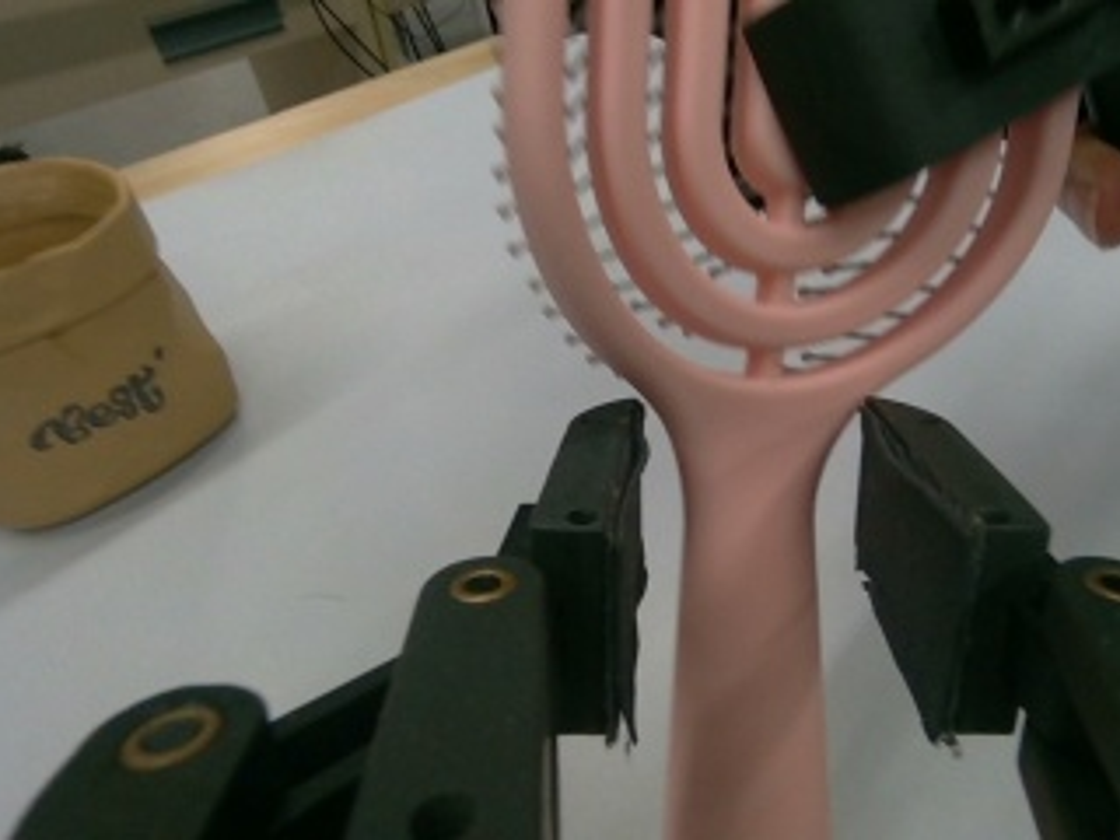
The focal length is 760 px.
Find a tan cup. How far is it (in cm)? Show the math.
Location: (82, 383)
Edge pixels: (84, 162), (84, 512)
Span in the image = 512 - 162 = 350 px
Physical span ≈ 10.2 cm
Depth = focal length · physical span / span in the image = 760 · 10.2 / 350 = 22.1 cm
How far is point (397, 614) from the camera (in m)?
0.201
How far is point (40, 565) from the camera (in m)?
0.213
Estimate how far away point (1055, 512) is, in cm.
22.0
